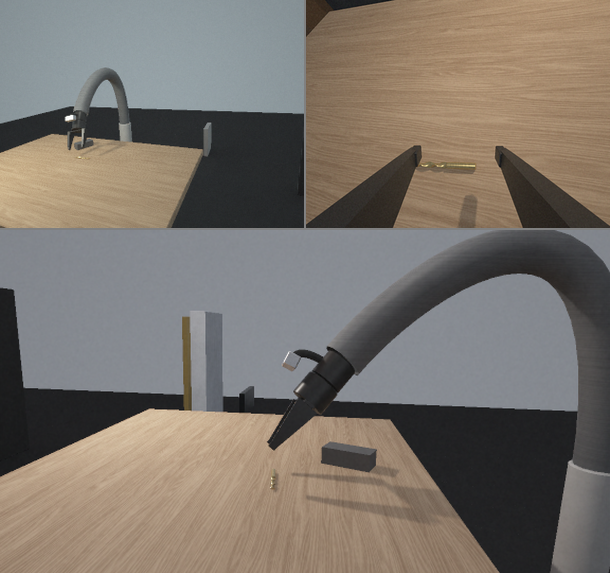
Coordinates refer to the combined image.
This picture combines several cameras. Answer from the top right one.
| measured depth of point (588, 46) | 0.216 m |
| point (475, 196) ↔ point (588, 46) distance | 0.270 m |
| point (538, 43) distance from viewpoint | 0.238 m |
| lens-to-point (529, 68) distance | 0.220 m |
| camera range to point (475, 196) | 0.159 m |
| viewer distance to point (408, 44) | 0.315 m |
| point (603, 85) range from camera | 0.184 m |
